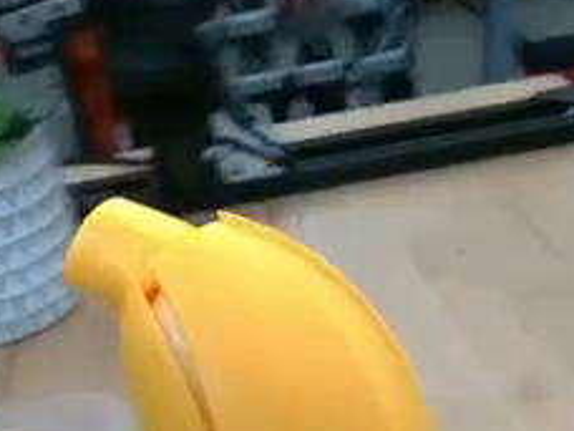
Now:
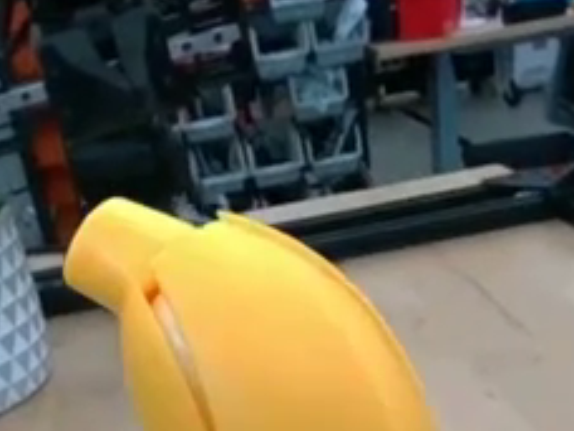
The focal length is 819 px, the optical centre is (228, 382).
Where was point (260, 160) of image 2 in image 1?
[301, 56]
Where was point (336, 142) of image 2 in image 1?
[380, 38]
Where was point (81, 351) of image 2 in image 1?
hidden
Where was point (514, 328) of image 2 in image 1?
[555, 259]
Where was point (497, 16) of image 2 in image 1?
out of view
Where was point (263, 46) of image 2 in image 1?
out of view
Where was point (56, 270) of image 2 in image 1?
[90, 184]
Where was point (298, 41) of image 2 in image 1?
out of view
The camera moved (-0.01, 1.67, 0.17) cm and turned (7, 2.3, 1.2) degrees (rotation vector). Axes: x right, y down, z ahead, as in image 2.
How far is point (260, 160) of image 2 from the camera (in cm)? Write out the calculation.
Same point in image 1: (301, 56)
Lens distortion: small
Corrected for the turn = (301, 56) rotated by (-7, -2.3, -1.2) degrees = (260, 167)
Parallax in y = 167 − 160 = 7 px, too small to triangulate
Depth by eye ≈ 234.1 cm
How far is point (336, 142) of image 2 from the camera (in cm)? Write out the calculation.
Same point in image 1: (380, 38)
Lens distortion: small
Corrected for the turn = (380, 38) rotated by (-7, -2.3, -1.2) degrees = (335, 150)
Parallax in y = 150 − 142 = 8 px, too small to triangulate
Depth by eye ≈ 229.5 cm
